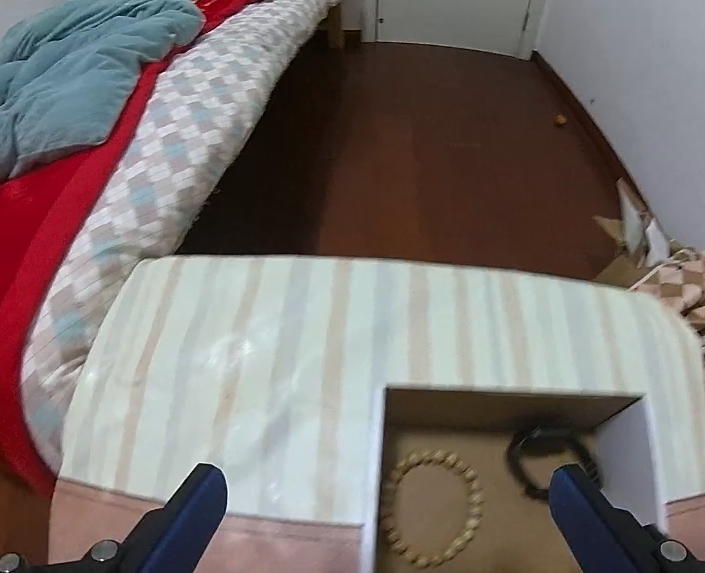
Would you say point <520, 289> lies more than 0.8 m from where the camera is?
Answer: No.
Where in the image can you see a striped cloth? Not visible? Then just say "N/A".
Answer: <287, 353>
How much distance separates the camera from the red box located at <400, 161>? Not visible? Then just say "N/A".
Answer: N/A
Estimate how far from the lens point <540, 372> is.
Answer: Somewhere near 0.285 m.
